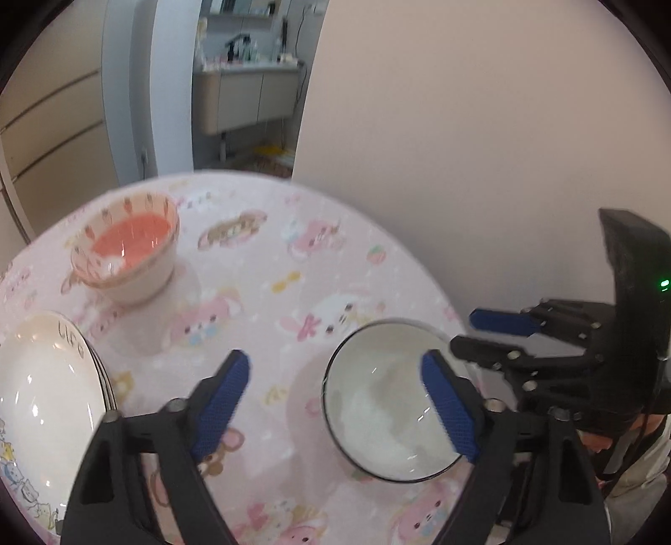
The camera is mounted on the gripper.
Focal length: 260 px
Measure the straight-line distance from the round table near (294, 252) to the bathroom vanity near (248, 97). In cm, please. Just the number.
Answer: 147.7
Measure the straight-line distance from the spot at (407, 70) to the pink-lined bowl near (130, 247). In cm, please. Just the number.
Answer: 46.0
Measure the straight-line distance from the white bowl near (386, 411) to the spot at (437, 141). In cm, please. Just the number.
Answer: 38.5
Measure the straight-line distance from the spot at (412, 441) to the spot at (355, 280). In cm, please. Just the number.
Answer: 17.6
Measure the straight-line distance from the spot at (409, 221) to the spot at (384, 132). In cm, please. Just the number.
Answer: 17.3
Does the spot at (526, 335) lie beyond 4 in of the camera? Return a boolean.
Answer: true
